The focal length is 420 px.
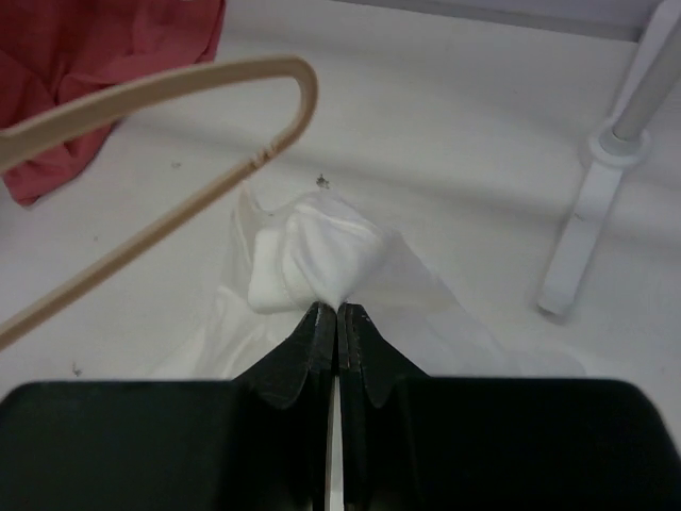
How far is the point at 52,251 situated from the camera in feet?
1.75

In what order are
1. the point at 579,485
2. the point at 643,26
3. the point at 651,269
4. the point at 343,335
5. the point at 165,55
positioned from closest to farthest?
the point at 579,485 < the point at 343,335 < the point at 651,269 < the point at 643,26 < the point at 165,55

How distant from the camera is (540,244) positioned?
0.42 meters

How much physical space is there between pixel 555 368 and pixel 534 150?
22.8 centimetres

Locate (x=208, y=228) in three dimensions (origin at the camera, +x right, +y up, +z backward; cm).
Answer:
(-15.4, 3.0, -50.0)

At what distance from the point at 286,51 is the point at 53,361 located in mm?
483

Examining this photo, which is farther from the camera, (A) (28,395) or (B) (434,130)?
(B) (434,130)

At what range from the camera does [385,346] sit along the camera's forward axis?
0.323 ft

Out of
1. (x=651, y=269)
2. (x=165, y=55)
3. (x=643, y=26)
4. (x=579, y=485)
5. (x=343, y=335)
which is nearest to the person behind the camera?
(x=579, y=485)

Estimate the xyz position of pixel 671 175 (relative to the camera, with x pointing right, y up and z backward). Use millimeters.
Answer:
(336, 79, -415)

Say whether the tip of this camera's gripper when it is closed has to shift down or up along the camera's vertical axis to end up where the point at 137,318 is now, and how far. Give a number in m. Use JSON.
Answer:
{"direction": "down", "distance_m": 0.055}

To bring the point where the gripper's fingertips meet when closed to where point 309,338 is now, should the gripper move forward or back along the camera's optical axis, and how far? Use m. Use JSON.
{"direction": "back", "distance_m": 0.044}

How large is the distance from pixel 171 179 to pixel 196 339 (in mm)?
209

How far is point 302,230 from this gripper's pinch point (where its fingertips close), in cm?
4.7

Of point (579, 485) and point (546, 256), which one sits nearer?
point (579, 485)

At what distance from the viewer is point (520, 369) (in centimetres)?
39.2

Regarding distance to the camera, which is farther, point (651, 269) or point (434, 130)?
point (434, 130)

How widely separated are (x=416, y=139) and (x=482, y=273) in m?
0.17

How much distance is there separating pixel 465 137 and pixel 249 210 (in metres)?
0.26

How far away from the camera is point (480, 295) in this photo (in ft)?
1.37

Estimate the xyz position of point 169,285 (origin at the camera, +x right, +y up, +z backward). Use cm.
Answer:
(-19.5, -3.7, -48.8)

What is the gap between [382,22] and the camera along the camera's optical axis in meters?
0.54

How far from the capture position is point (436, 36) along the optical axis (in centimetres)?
51.7

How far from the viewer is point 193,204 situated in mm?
507

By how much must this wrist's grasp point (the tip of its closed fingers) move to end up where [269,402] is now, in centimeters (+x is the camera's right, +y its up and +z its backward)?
(-0.7, 0.6, 10.8)

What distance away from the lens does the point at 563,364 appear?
0.39 m

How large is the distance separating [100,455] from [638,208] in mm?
501
